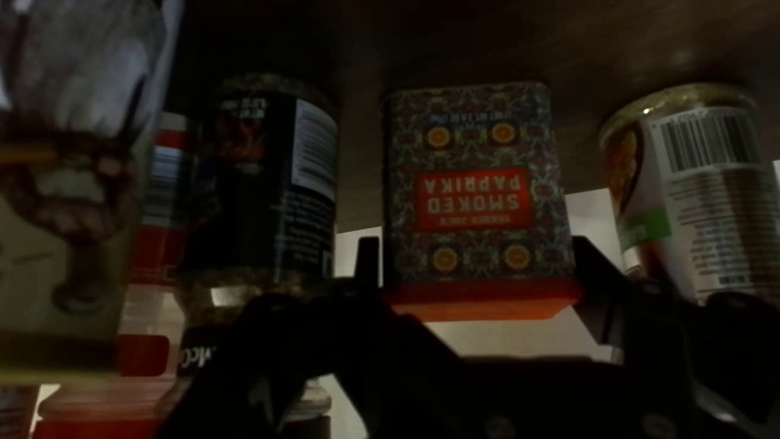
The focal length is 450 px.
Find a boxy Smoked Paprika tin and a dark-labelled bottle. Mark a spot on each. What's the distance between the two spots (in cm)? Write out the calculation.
Boxy Smoked Paprika tin: pixel (473, 146), depth ≈ 15.4 cm
Dark-labelled bottle: pixel (258, 196), depth ≈ 14.0 cm
Gap in the image plane ≈ 7.2 cm
Depth gap = 15.4 - 14.0 = 1.4 cm
Straight-line distance = √(gap in the image plane² + depth gap²) = √(7.2² + 1.4²) = 7.3 cm
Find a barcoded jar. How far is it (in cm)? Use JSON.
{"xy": [700, 183], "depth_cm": 15.5}
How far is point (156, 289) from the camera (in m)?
0.136
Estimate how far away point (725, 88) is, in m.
0.166
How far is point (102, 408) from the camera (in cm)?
12.9
